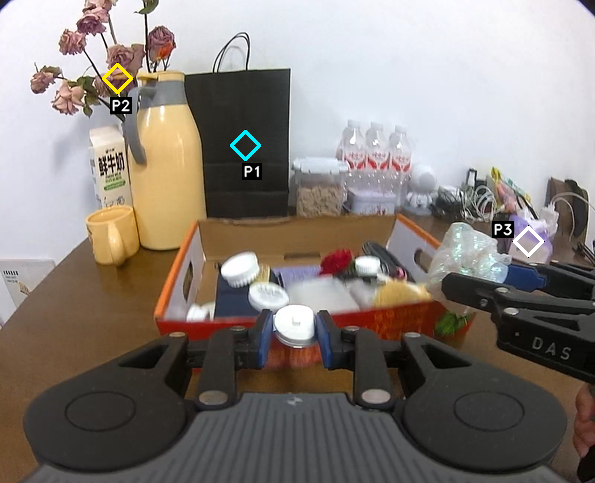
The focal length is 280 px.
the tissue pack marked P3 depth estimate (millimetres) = 429
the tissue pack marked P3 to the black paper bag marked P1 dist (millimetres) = 630
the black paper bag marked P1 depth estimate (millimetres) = 534
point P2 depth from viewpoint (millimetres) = 350
